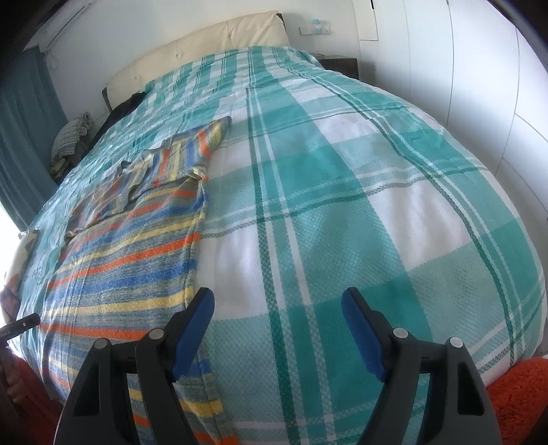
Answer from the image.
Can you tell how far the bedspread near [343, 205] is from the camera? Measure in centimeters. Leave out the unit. 17.3
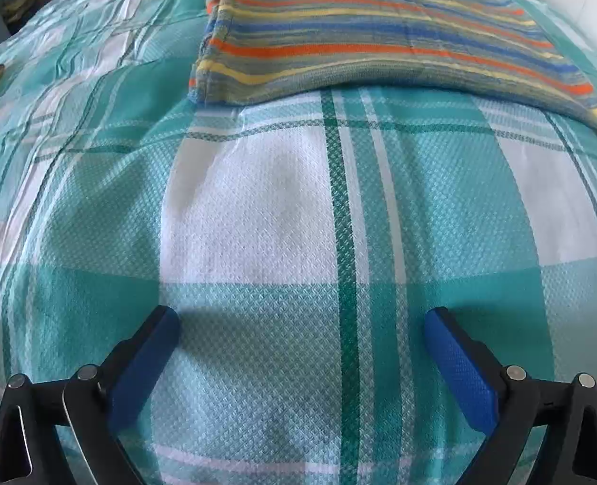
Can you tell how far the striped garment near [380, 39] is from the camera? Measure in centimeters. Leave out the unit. 16.6
